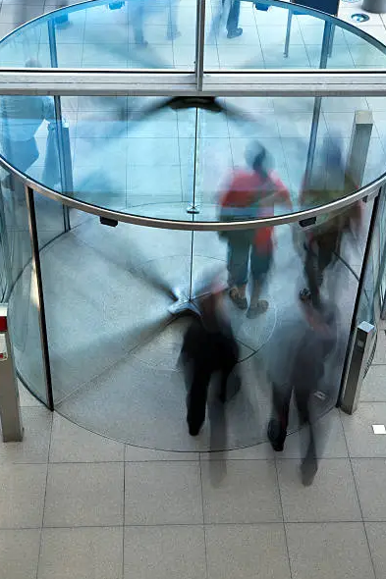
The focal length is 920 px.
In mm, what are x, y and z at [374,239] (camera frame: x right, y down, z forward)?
(1353, -369, 6842)

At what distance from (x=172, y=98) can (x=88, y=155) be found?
0.81m

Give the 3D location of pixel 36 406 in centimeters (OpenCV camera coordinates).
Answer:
(-125, 94, 737)

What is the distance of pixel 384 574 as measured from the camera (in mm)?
6330

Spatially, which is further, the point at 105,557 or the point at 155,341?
the point at 155,341

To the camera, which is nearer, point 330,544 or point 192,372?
point 330,544

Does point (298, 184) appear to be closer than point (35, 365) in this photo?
Yes

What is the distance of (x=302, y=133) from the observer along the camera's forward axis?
22.3 ft

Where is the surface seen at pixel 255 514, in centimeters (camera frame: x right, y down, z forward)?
(46, 163, 666)

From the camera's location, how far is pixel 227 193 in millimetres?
6137

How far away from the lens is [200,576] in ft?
20.5

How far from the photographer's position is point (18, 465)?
22.7ft

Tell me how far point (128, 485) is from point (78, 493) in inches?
14.6

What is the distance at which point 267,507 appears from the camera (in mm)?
6704

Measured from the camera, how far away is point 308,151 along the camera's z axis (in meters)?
6.59

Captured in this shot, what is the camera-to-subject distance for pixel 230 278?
844 centimetres

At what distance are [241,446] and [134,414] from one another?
90 centimetres

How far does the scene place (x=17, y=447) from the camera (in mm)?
7033

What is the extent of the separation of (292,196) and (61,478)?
8.85ft

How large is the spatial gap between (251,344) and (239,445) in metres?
1.11

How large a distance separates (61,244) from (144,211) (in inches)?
121
